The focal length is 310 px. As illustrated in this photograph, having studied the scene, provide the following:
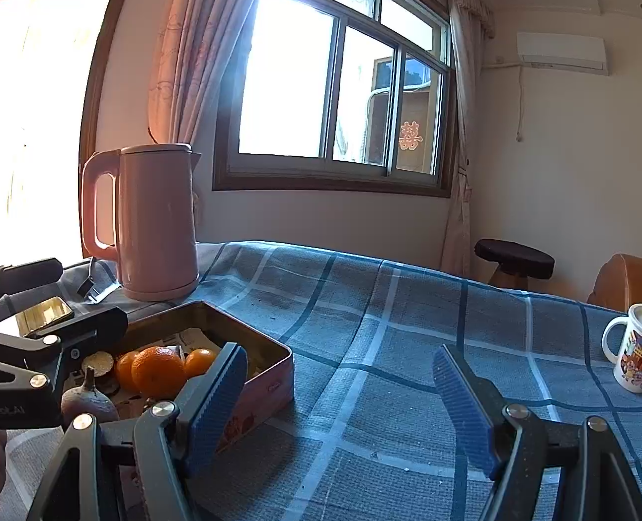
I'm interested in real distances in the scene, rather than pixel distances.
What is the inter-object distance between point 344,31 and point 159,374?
1.78 metres

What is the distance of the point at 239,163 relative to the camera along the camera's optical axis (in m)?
1.23

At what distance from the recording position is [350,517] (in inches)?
5.59

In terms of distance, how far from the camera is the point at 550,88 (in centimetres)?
161.3

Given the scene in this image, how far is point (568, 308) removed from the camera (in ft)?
1.12

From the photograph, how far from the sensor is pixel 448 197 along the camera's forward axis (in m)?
2.25

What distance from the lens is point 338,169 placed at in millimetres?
1602

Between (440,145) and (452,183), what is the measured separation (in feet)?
1.09

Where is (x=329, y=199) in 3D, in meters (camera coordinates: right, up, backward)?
(0.043, 0.311, -1.542)

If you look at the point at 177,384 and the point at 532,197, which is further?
the point at 532,197

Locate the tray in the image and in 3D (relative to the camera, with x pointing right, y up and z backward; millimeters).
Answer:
(265, 380), at (-44, -92, -219)

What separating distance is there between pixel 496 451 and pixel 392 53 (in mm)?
2166

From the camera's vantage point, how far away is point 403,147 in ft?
6.55

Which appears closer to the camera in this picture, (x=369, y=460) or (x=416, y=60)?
(x=369, y=460)

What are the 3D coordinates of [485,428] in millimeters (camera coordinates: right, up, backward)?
(46, -48, -68)

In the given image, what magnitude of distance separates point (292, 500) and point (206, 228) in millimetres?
1152

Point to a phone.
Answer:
[44, 314]

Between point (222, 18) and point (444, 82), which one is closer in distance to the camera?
point (222, 18)

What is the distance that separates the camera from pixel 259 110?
1259 millimetres
